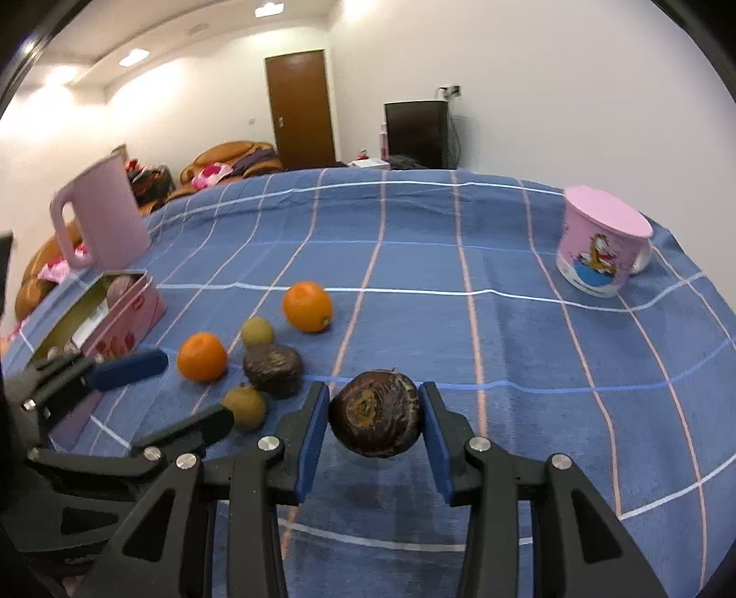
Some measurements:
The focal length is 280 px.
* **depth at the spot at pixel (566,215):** 21.7 centimeters.
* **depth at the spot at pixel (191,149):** 296.4 centimeters.
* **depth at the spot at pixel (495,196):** 29.5 centimeters.
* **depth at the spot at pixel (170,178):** 291.5 centimeters.
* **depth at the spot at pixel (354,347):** 19.1 centimeters.
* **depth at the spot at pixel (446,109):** 115.4 centimeters.
